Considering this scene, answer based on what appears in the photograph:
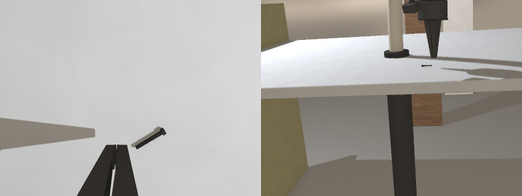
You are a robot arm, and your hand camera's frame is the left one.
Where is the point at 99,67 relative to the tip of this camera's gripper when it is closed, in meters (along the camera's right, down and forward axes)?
(-0.016, -0.065, 0.013)

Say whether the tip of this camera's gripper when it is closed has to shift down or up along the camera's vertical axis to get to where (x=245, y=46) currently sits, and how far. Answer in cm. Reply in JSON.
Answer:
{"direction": "up", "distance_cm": 8.2}

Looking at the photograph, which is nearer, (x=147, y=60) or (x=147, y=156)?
(x=147, y=60)

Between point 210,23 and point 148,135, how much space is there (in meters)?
0.11

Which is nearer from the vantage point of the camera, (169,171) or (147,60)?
(147,60)

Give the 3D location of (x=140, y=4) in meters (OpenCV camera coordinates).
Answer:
(0.007, -0.072, 0.147)

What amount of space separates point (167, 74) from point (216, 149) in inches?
3.42

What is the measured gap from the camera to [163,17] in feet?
0.49

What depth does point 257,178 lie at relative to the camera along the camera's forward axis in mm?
186

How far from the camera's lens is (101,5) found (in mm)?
147

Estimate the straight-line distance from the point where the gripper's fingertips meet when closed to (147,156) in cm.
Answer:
4.6

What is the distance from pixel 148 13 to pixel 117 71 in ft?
0.17

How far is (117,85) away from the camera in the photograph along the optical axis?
163mm

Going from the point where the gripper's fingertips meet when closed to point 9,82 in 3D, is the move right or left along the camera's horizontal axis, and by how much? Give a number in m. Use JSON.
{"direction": "left", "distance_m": 0.093}

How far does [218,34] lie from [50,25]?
5.31 inches

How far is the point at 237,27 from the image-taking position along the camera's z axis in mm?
151

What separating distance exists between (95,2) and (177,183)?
0.591ft

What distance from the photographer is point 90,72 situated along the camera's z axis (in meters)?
0.16

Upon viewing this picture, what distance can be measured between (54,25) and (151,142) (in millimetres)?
130

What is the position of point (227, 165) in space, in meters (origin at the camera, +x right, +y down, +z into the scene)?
(0.094, 0.065, 0.182)

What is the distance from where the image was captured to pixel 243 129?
17.3 cm

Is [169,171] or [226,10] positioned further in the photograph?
[169,171]

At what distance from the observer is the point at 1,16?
149 millimetres

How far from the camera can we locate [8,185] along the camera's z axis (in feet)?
0.61

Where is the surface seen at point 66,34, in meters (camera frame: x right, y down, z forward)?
(-0.052, -0.051, 0.152)
